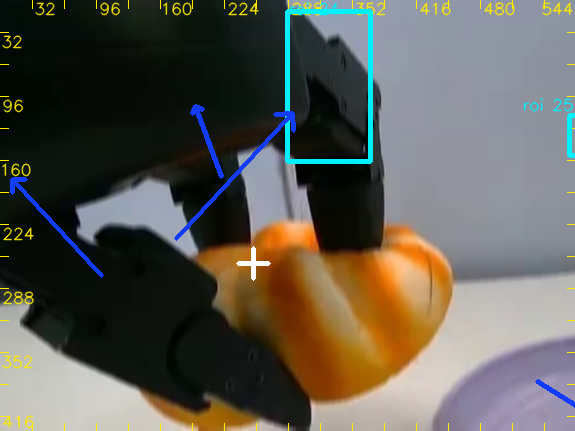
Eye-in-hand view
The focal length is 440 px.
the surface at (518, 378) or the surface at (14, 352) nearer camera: the surface at (518, 378)
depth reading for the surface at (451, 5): 37.0 centimeters
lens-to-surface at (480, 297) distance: 34.8 centimeters
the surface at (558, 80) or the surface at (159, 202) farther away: the surface at (159, 202)
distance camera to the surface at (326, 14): 39.9 centimeters
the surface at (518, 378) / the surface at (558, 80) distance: 28.3 centimeters
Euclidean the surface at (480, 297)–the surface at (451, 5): 24.9 centimeters
